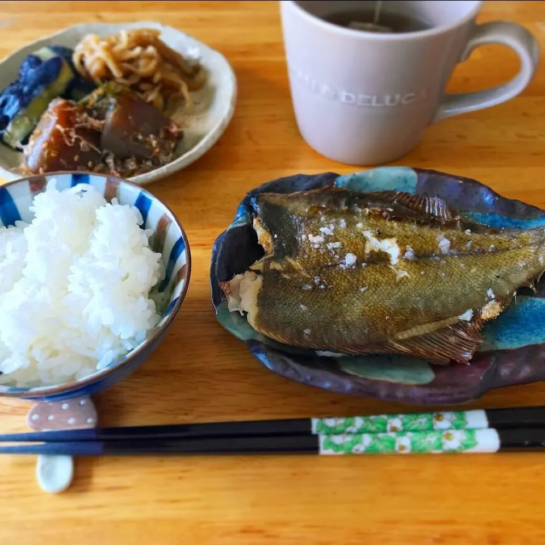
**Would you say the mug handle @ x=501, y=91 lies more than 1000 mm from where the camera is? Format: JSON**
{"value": false}

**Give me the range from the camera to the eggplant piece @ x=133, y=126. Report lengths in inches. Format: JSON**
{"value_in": 18.5}

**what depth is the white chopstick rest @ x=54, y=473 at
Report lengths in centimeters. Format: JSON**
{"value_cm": 35.7}

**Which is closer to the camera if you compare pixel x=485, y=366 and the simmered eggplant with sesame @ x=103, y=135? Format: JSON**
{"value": "pixel x=485, y=366"}

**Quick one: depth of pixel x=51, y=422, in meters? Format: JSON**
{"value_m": 0.364}

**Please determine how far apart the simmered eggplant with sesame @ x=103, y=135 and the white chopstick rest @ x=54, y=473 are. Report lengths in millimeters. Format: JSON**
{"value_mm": 201}

